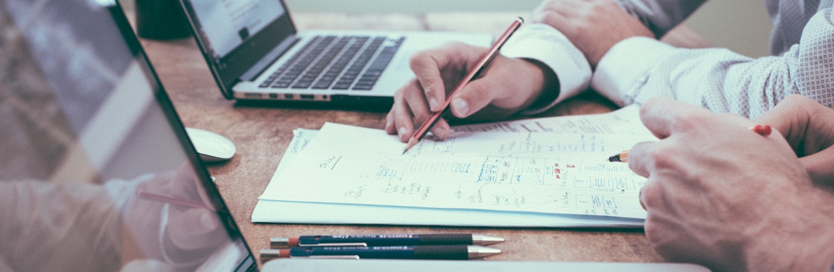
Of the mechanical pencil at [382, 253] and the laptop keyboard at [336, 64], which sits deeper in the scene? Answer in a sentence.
The laptop keyboard is the more distant one.

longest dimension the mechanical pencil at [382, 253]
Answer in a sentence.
I'd guess 14.0 cm.

